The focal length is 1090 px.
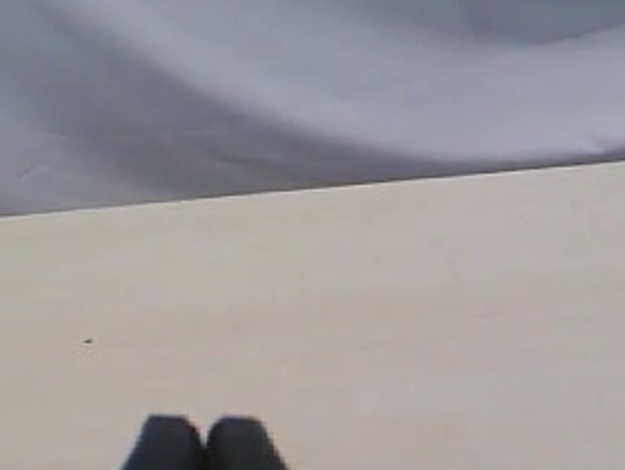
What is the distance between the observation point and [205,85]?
1.170 meters

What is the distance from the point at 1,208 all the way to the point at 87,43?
0.230m

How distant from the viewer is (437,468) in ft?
1.439

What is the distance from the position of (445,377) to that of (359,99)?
0.746 m

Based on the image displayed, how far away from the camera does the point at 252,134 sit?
47.47 inches

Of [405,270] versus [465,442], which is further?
[405,270]

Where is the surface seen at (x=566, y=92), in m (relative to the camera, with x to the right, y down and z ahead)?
(0.275, -0.157, 1.254)

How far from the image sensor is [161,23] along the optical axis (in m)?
1.143

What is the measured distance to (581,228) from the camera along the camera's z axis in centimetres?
61.8

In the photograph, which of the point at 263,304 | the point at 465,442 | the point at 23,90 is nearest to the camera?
the point at 465,442

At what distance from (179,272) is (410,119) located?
68.1 centimetres

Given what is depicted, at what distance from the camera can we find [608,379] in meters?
0.491

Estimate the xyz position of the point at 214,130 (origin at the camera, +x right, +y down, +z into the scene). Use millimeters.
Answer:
(-107, -115, 1198)

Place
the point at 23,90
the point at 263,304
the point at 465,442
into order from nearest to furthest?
the point at 465,442 < the point at 263,304 < the point at 23,90

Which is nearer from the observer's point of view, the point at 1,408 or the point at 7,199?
the point at 1,408

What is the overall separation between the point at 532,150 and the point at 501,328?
777 millimetres

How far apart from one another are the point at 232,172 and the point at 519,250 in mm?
662

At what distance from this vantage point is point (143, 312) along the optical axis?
55.6cm

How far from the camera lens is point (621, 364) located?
1.643 feet

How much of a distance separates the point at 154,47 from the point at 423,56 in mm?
290

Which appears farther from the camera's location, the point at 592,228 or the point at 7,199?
the point at 7,199

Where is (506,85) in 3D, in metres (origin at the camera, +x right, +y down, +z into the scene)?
(0.209, -0.163, 1.237)

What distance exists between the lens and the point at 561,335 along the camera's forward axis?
0.523m
